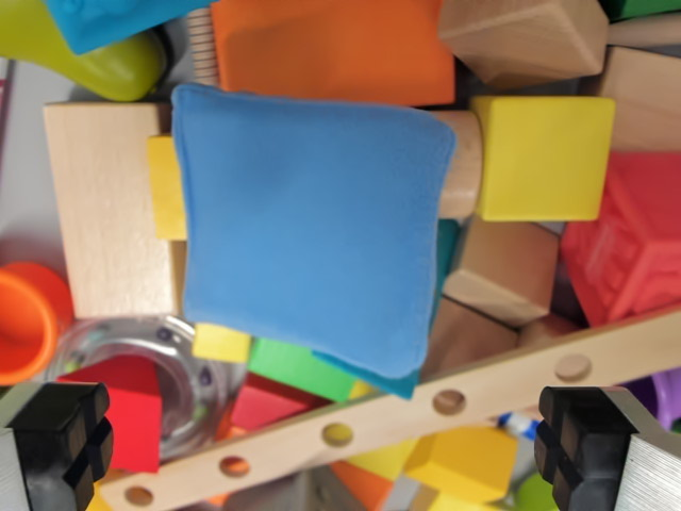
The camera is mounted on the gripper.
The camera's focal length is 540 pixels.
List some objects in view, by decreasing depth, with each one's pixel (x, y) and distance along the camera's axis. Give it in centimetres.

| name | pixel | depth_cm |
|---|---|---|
| orange block | [371, 491] | 27.0 |
| light wooden block | [387, 462] | 26.1 |
| orange plastic cup | [36, 308] | 25.5 |
| yellow cube | [469, 464] | 24.7 |
| light wooden block | [460, 335] | 24.2 |
| red plastic block | [261, 401] | 23.6 |
| light wooden block | [504, 272] | 23.1 |
| red plastic block | [134, 414] | 23.0 |
| light wooden block | [117, 265] | 22.9 |
| green block | [293, 365] | 22.0 |
| yellow cube | [213, 342] | 21.7 |
| light wooden block | [644, 85] | 21.3 |
| wooden strip with holes | [609, 355] | 20.7 |
| light wooden block | [164, 166] | 20.5 |
| orange block | [384, 51] | 20.4 |
| yellow cube | [546, 158] | 19.7 |
| red plastic block | [626, 262] | 19.5 |
| light wooden block | [508, 44] | 18.8 |
| blue fabric bean bag | [313, 225] | 15.2 |

